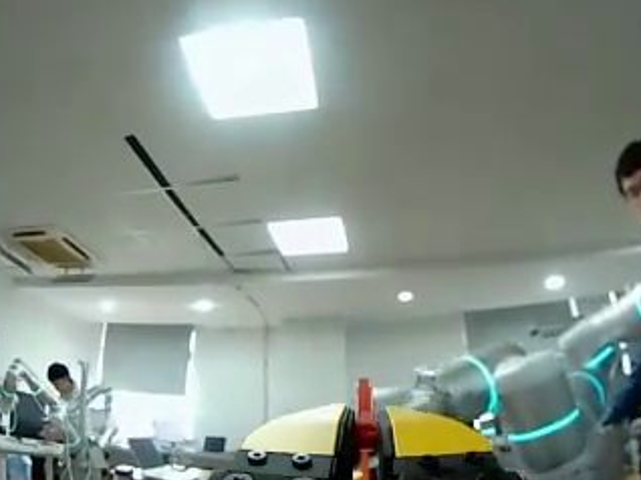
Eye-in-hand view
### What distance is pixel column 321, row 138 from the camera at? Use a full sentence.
The distance between the lens and pixel column 321, row 138 is 240.0 cm.

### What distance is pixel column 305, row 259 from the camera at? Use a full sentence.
The distance between the lens and pixel column 305, row 259 is 393.5 cm.

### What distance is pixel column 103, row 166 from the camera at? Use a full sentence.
The distance between the lens and pixel column 103, row 166 is 257.9 cm.

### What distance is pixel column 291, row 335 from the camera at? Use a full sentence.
The distance between the lens and pixel column 291, row 335 is 535.0 cm.

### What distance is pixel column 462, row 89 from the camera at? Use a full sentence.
The distance between the lens and pixel column 462, row 89 is 200.1 cm.

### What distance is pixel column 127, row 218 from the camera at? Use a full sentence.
The distance between the lens and pixel column 127, row 218 is 322.4 cm.

